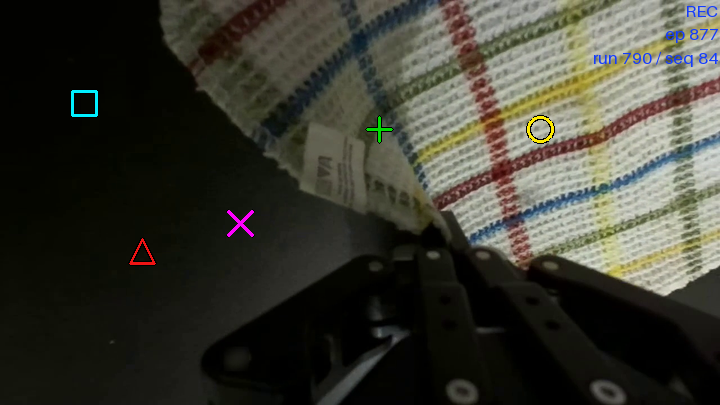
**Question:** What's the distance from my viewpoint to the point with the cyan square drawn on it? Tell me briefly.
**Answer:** That's 16.9 centimeters.

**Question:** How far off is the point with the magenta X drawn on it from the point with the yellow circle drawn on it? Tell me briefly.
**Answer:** The distance is about 14.2 centimeters.

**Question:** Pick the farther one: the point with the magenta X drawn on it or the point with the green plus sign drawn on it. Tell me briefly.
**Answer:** Looks like the point with the magenta X drawn on it.

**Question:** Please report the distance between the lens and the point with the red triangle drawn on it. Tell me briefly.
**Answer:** 20.1 centimeters from the camera.

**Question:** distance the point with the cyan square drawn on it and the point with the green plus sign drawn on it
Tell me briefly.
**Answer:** Approximately 12.1 centimeters.

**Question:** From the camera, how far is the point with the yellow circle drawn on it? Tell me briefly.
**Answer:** I'd say 17.5 centimeters.

